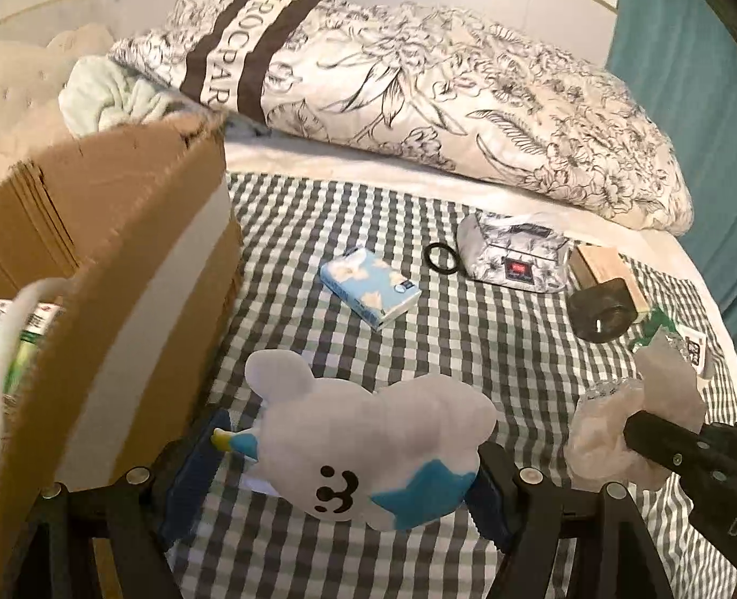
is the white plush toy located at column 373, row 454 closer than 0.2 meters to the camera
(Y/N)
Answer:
Y.
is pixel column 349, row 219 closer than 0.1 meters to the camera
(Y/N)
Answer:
N.
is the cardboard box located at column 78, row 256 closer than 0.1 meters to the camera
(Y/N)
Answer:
N.
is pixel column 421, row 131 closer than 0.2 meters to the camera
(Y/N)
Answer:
N.
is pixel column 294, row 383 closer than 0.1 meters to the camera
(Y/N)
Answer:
Y.
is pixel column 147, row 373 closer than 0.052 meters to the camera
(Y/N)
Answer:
N.
